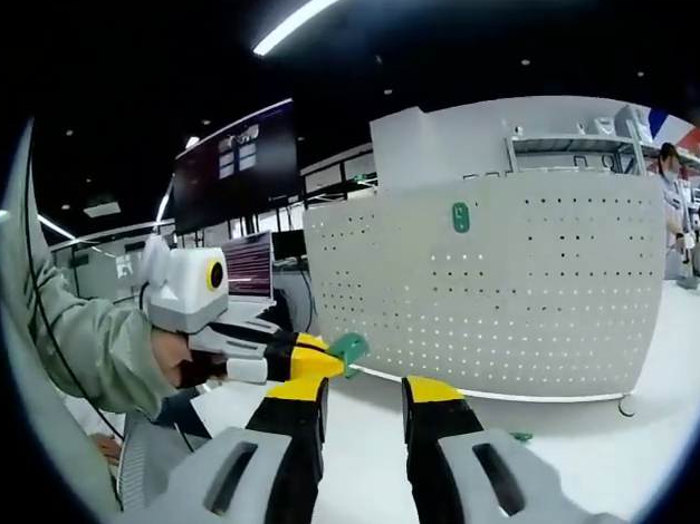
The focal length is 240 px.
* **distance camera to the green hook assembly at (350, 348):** 185 mm
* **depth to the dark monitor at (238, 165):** 663 mm
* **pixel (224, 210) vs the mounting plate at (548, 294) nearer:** The mounting plate at (548, 294)
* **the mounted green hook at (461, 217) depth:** 315 mm
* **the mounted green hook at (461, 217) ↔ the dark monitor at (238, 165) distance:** 679 mm
